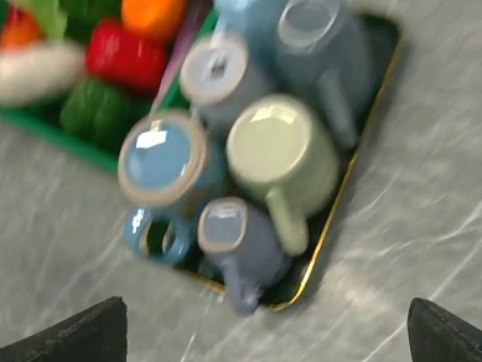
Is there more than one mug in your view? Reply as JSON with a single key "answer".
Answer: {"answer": "yes"}
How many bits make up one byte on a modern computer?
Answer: Eight bits
How wide is the pale green mug near (281, 151), for grasping purposes? A rough figure will do.
Answer: 8 cm
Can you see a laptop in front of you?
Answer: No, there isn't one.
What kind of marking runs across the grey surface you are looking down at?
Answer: It has pale, marble-like veins running across it.
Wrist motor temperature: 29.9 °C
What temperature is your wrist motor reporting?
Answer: 29.9 °C
